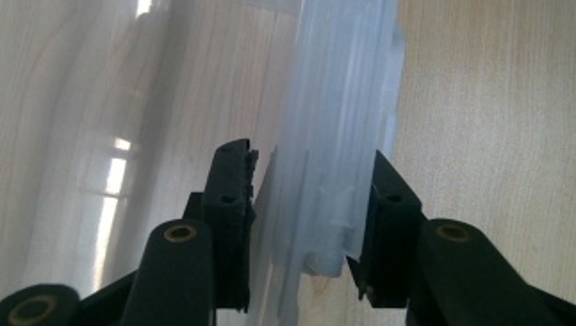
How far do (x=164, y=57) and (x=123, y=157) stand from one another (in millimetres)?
46

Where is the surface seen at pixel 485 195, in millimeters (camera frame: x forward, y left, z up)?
(178, -86, -14)

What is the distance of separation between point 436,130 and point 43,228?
0.172 meters

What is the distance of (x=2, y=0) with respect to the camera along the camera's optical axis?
0.498ft

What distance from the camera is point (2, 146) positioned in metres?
0.149

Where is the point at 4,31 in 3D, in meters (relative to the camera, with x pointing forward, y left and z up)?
(0.151, 0.120, 0.056)

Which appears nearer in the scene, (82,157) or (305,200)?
(305,200)

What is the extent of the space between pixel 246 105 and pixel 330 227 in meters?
0.100

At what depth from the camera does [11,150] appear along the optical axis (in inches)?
5.89

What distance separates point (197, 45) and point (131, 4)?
34 millimetres

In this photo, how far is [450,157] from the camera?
177 millimetres

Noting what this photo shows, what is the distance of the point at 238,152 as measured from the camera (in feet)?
0.311

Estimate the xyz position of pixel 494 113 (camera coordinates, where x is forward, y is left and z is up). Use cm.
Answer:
(18.1, -9.2, 2.3)

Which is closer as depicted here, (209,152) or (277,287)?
(277,287)

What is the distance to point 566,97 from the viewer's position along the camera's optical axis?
0.186m

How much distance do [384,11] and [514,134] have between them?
134 mm

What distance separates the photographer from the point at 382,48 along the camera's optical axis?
77 mm

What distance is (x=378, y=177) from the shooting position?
8.5 centimetres

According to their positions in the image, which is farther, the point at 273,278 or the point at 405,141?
the point at 405,141

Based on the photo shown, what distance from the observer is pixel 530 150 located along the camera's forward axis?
0.597 ft

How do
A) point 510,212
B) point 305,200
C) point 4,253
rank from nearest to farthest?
point 305,200
point 4,253
point 510,212

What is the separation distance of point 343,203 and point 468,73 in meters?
0.134

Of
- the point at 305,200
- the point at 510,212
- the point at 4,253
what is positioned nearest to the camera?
the point at 305,200
